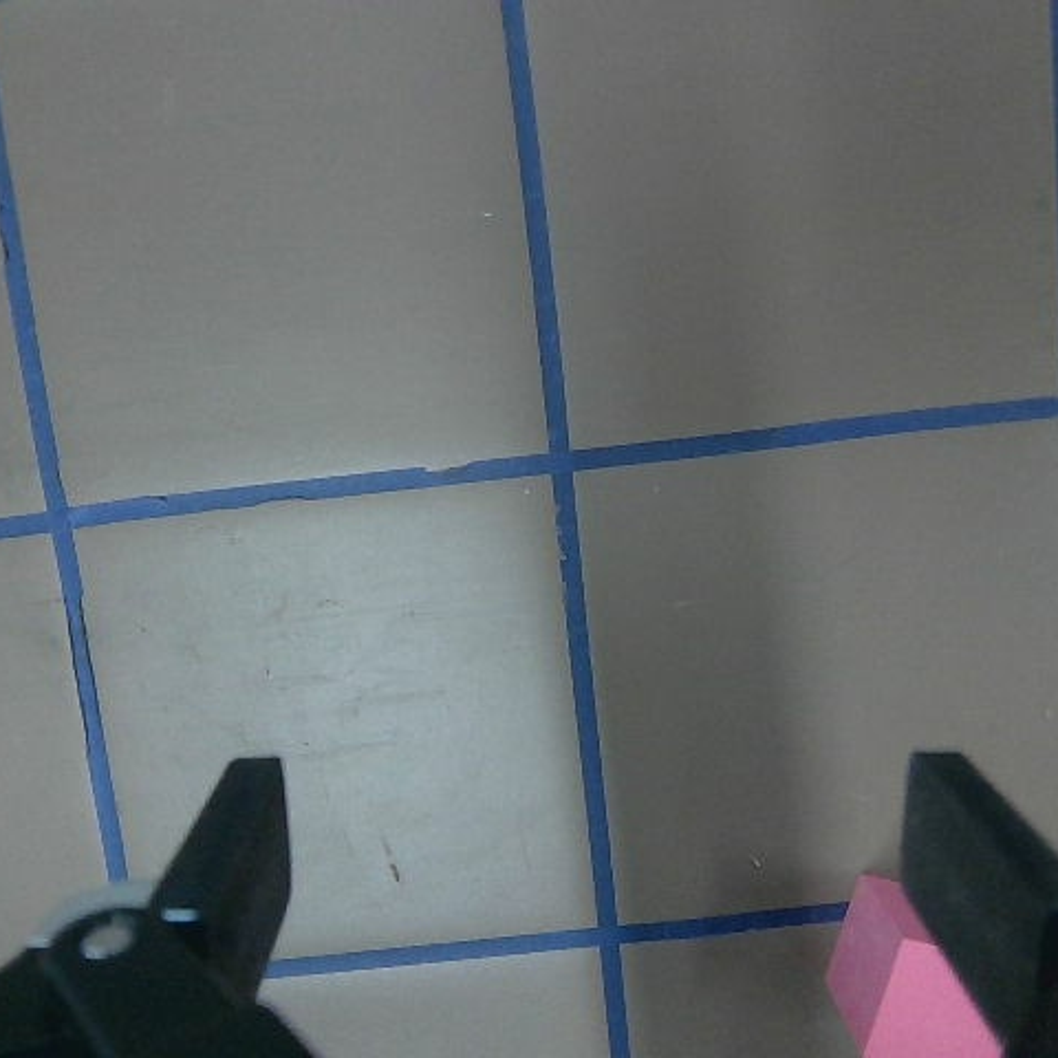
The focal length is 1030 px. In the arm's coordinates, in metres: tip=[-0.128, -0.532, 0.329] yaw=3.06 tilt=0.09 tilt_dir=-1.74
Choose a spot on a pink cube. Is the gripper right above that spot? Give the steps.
Pink cube: pixel (907, 1008)
Where the gripper would land: (556, 529)
Offset right in the image ~ 0.148 m
Offset up in the image ~ -0.204 m
Image right, in the arm's axes = (cos(yaw), sin(yaw)) = (cos(3.06), sin(3.06)) = (-0.997, 0.082)
Image up, in the arm's axes = (-sin(yaw), cos(yaw)) = (-0.082, -0.997)
Move = offset right * image right + offset up * image up = 0.148 * (-0.997, 0.082) + (-0.204) * (-0.082, -0.997) = (-0.131, 0.216) m
New position = tip + move = (-0.128, -0.532) + (-0.131, 0.216) = (-0.259, -0.316) m
Distance to move = sqrt((-0.131)**2 + 0.216**2) = 0.253 m
Lined up (within 0.02 m)? 0.253 >= 0.02, so no
